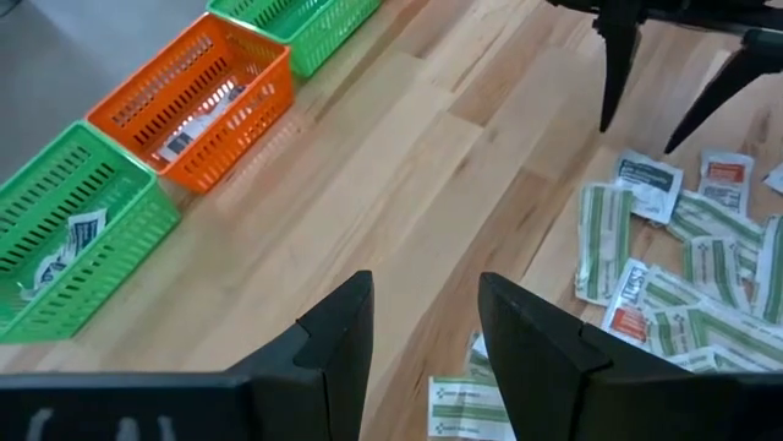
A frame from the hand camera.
Operator: how far is the white packet at (649, 177) in front of gripper along the direction its pointing
A. 7.6 inches B. 12.1 inches
Robot: A.
Operator: I'm aiming for the white packet at (649, 177): left or right from here?
A. left B. right
Robot: B.
Operator: Align with the green basket at (82, 178): left or right?
A. right B. left
Robot: B.
Operator: What distance along the pointing axis separates the jaws from the green basket at (82, 178)?
A. 17.9 inches B. 9.2 inches C. 4.7 inches
Robot: B.
